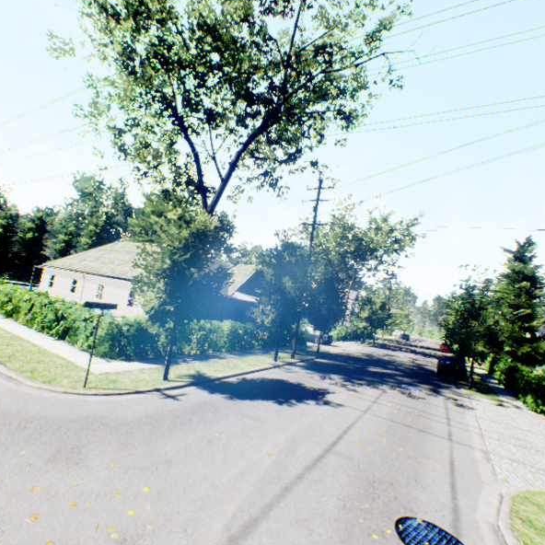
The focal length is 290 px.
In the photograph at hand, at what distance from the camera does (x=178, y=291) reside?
10.5m

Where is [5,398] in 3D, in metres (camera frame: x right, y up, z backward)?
(-6.56, -3.11, -7.05)

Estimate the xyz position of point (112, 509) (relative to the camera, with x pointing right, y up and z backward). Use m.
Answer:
(-2.35, -3.49, -4.19)

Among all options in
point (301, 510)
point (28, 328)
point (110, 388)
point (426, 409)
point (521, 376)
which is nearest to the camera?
point (301, 510)

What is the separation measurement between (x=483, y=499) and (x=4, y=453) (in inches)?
372

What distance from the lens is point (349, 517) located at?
490cm

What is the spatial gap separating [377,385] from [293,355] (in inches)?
214

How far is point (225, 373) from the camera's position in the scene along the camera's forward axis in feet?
41.1

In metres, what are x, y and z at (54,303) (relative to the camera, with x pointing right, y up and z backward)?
(-10.72, -1.55, -14.28)

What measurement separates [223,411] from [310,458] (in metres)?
2.98

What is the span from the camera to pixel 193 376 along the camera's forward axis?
36.8ft

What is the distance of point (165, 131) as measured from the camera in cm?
1708

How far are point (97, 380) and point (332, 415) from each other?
7704 millimetres

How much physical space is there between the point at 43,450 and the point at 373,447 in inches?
297

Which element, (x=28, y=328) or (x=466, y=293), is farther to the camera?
(x=466, y=293)

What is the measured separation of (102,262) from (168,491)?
103 ft

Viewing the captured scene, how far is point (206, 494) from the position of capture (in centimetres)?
486

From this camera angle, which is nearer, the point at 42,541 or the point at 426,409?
the point at 42,541

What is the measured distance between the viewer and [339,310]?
2271cm

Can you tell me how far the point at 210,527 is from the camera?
13.7 ft

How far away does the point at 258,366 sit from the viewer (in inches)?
585

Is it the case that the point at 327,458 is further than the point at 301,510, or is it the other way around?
the point at 327,458

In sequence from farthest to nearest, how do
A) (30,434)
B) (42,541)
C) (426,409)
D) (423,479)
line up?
(426,409), (423,479), (30,434), (42,541)
